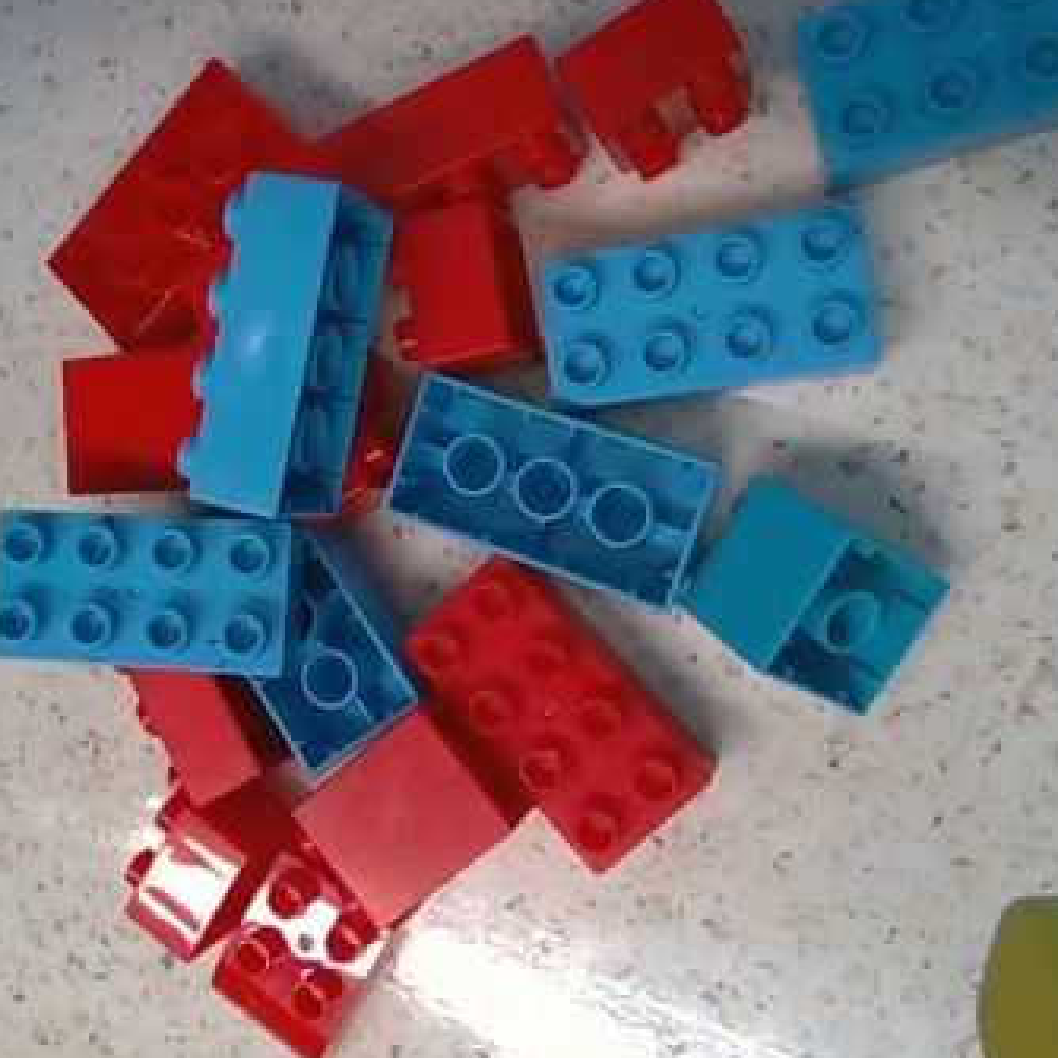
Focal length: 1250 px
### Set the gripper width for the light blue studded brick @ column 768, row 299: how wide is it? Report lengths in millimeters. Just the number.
31

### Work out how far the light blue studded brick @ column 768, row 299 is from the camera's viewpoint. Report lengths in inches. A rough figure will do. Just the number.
10

